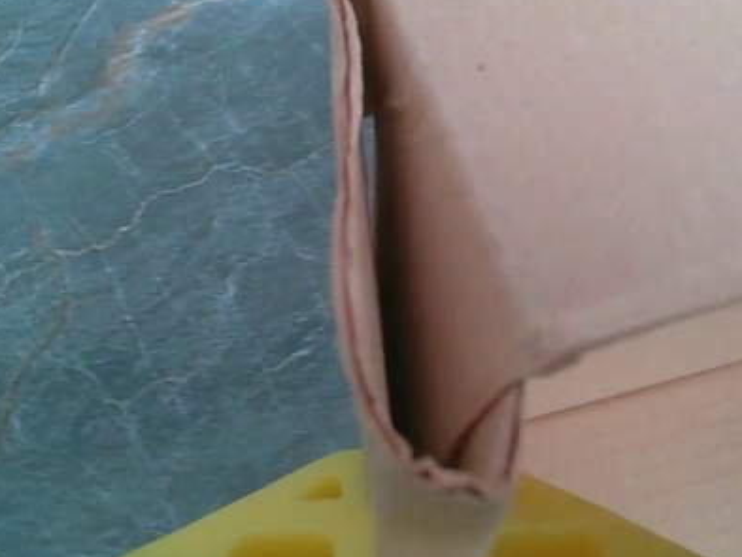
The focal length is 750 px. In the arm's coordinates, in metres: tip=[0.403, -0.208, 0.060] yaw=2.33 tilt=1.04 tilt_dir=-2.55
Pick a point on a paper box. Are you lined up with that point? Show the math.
Paper box: at (659, 104)
Spot straight below the gripper: (345, 549)
Gap right in the image ≈ 0.009 m
Gap up in the image ≈ 0.022 m
Image right, in the arm's axes = (cos(yaw), sin(yaw)) = (cos(2.33), sin(2.33)) = (-0.688, 0.725)
Image up, in the arm's axes = (-sin(yaw), cos(yaw)) = (-0.725, -0.688)
Move = gap right * image right + gap up * image up = 0.009 * (-0.688, 0.725) + 0.022 * (-0.725, -0.688) = (-0.022, -0.009) m
New position = tip + move = (0.403, -0.208) + (-0.022, -0.009) = (0.381, -0.217) m
Length of the move = sqrt((-0.022)^2 + (-0.009)^2) = 0.024 m
Lined up (within 0.02 m)? 0.024 >= 0.02, so no
